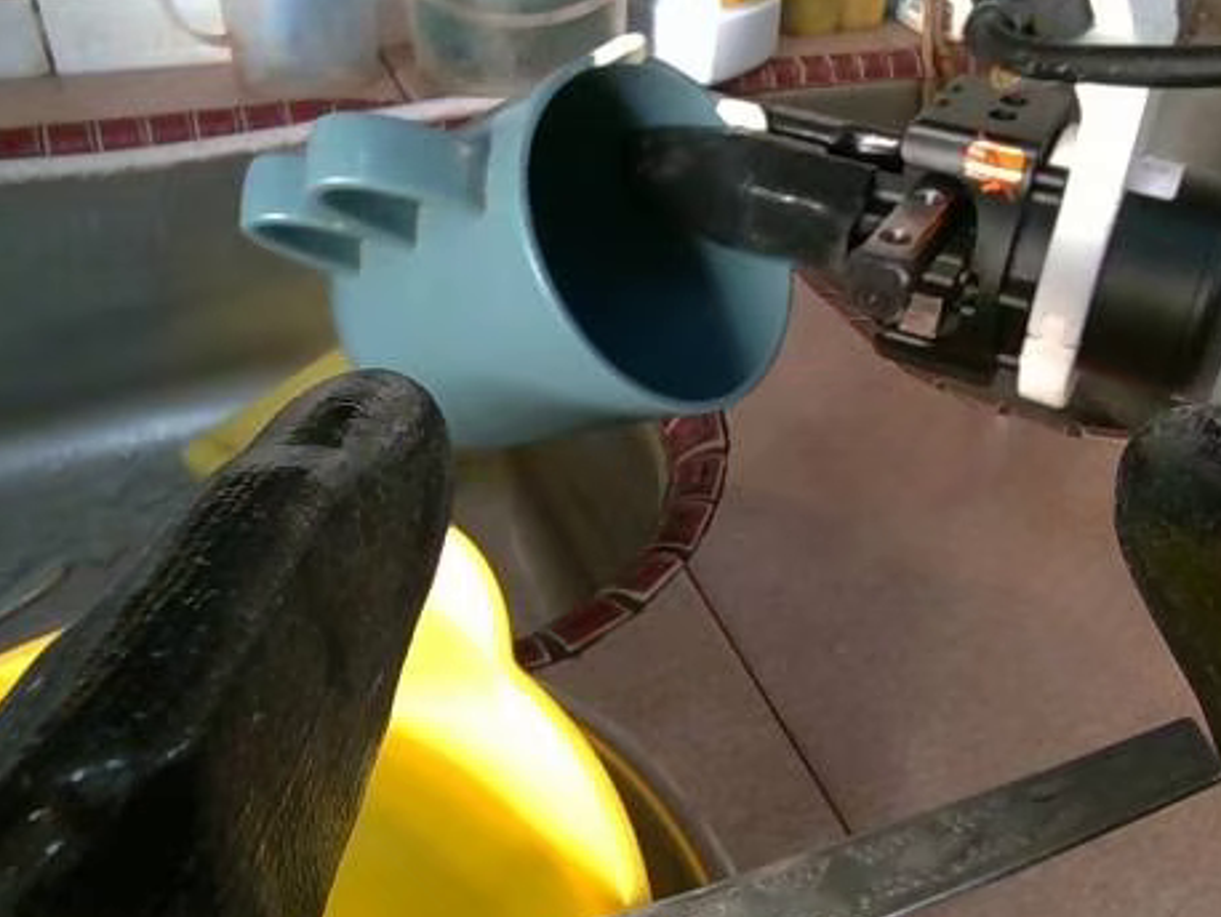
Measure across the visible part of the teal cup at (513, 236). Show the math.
Physical size ≈ 6.6 cm
Opposite edges: (488, 115), (555, 434)
Apparent size = √((555 - 488)² + (434 - 115)²) = 326 px
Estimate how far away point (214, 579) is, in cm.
6.5
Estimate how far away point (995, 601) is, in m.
0.27
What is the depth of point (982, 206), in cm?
20.2
